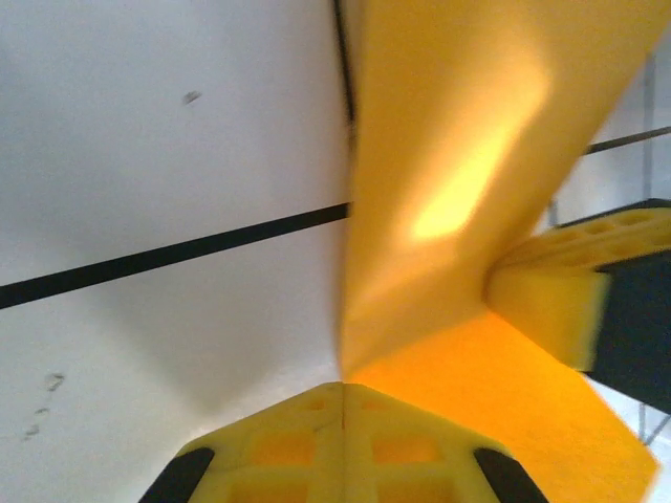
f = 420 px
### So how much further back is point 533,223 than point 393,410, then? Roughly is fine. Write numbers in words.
eighty-five millimetres

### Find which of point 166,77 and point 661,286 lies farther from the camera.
point 661,286

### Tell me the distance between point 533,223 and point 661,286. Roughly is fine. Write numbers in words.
fifty-five millimetres

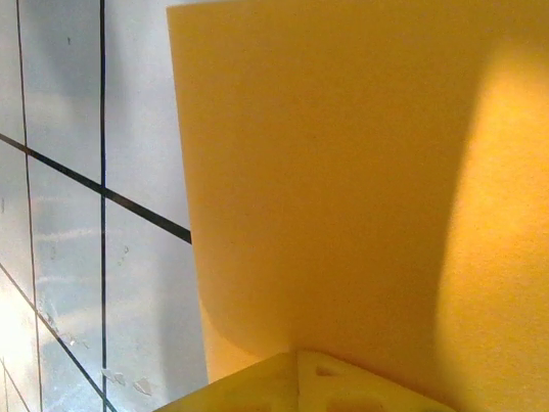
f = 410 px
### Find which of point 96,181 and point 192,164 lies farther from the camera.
point 96,181

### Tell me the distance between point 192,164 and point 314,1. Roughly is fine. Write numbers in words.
forty-seven millimetres

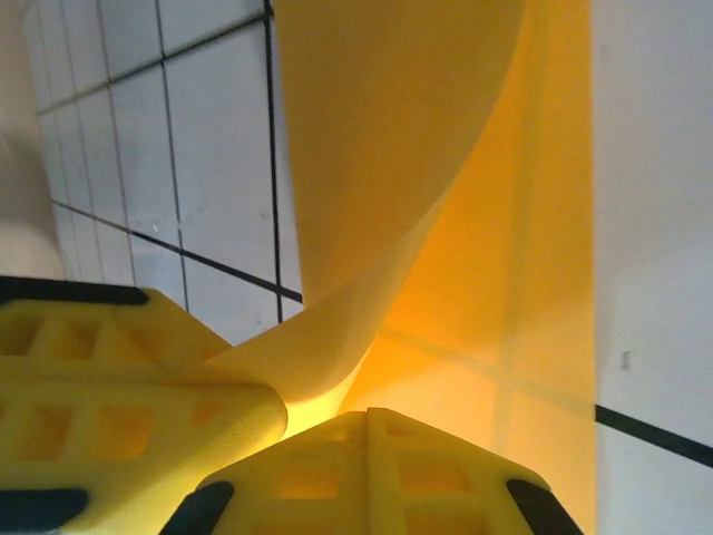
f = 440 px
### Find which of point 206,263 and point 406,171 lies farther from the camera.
point 206,263

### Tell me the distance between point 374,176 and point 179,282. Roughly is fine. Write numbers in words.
one hundred seventy-seven millimetres

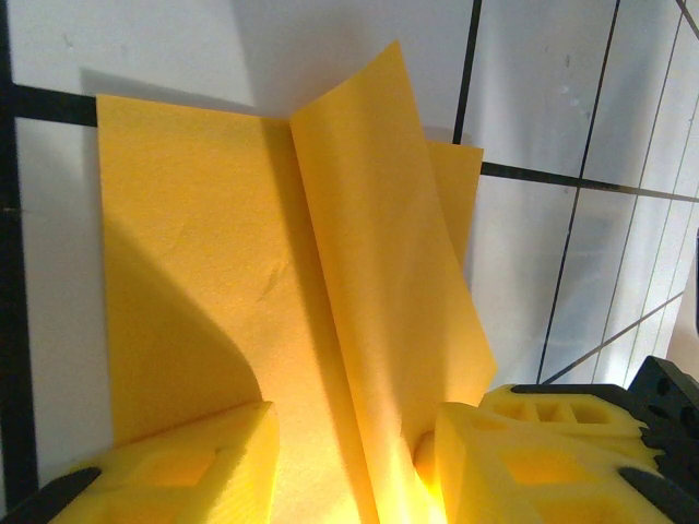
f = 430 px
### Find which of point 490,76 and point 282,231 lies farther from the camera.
point 490,76

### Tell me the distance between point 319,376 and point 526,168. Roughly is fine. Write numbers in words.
one hundred four millimetres

